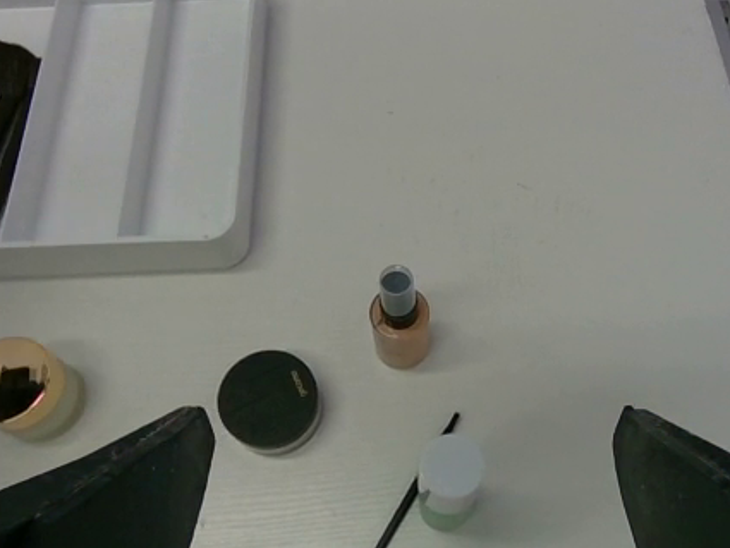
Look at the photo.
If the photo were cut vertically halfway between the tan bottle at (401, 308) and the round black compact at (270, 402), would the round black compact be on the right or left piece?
Left.

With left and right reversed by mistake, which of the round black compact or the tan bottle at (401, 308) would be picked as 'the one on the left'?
The tan bottle.

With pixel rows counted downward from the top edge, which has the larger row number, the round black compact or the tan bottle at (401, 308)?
The round black compact.

